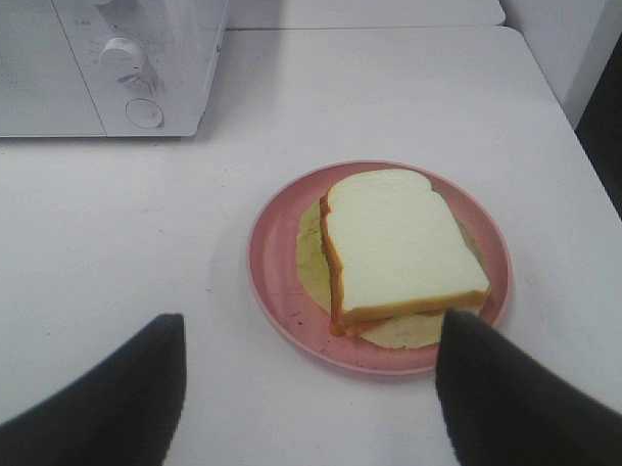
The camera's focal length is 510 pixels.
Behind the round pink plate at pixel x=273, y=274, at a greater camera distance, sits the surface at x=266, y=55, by 23.8 cm.
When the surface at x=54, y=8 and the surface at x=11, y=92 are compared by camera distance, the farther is the surface at x=11, y=92.
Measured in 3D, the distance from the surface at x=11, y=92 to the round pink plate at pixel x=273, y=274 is 31.6 cm.
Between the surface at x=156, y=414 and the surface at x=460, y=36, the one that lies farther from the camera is the surface at x=460, y=36.
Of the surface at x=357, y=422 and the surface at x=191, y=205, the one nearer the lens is the surface at x=357, y=422.
